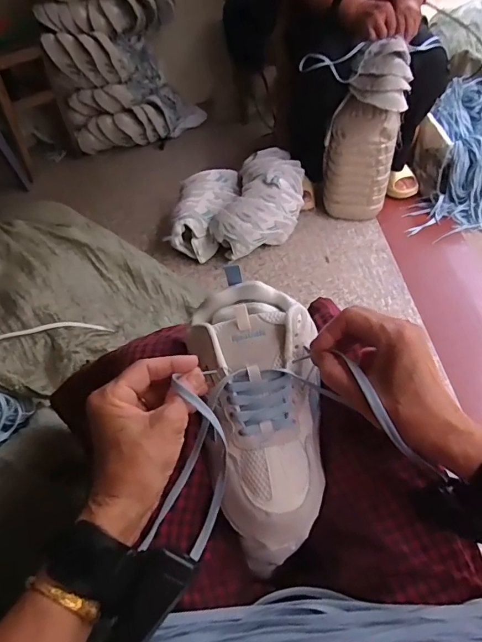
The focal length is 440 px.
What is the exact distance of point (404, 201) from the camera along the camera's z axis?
135.5 cm

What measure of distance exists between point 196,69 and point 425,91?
3.546ft

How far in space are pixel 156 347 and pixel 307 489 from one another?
198 millimetres

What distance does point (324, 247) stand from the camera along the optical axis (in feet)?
4.091

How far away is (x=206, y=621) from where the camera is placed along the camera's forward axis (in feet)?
1.093

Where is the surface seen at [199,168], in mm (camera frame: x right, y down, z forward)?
(-153, -568, 1632)

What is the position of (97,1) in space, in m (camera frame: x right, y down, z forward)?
(-0.460, -1.025, 1.410)

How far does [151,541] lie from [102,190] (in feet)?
4.618

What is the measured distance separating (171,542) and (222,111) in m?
1.815

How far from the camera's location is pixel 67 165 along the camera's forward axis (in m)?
1.713

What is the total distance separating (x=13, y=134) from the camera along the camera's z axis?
1522mm

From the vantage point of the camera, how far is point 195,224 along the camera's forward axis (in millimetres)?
1190

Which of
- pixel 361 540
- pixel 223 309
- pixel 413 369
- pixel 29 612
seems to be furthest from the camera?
pixel 223 309

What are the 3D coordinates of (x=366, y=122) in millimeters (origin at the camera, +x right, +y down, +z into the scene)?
(317, -503, 1112)

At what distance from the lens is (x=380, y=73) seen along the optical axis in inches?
40.06

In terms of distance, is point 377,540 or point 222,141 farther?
point 222,141

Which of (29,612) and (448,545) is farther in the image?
(448,545)

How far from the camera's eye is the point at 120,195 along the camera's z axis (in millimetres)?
1507

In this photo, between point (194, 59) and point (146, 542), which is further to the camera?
point (194, 59)

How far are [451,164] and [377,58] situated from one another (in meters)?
0.423

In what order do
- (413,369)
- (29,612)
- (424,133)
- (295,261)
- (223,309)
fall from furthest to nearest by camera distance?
1. (424,133)
2. (295,261)
3. (223,309)
4. (413,369)
5. (29,612)

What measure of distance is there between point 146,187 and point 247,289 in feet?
4.052

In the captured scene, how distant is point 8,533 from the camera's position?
522mm
